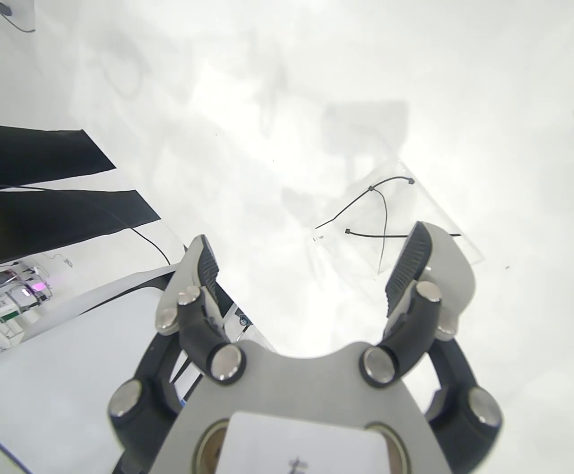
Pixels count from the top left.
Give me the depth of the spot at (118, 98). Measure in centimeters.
26.7 cm
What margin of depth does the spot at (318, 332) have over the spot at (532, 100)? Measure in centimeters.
14.8 cm
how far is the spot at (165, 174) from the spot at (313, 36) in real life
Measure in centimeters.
25.3 cm
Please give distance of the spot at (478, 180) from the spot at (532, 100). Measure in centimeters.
5.6 cm
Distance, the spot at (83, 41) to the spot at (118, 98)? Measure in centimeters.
8.0 cm
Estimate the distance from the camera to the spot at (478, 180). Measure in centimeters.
15.7 cm
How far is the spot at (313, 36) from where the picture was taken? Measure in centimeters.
16.3 cm
